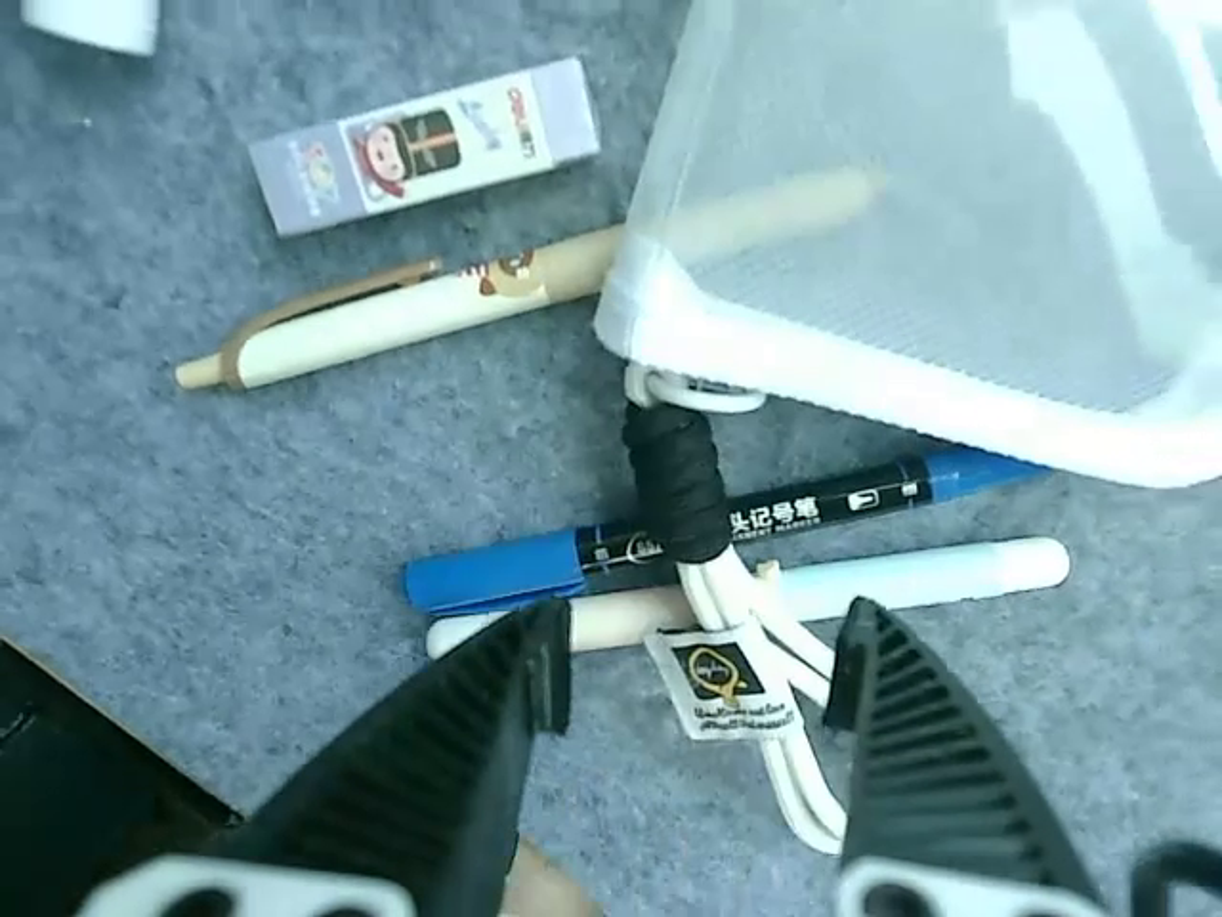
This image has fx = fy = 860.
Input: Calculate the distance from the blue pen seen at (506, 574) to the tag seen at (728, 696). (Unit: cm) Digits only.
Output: 5.5
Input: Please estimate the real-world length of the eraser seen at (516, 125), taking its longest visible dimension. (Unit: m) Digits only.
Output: 0.060
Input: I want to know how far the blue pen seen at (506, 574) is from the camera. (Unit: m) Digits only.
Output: 0.187
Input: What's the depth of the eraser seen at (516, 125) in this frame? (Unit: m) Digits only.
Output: 0.149
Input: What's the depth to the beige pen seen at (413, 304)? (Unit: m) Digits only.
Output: 0.168
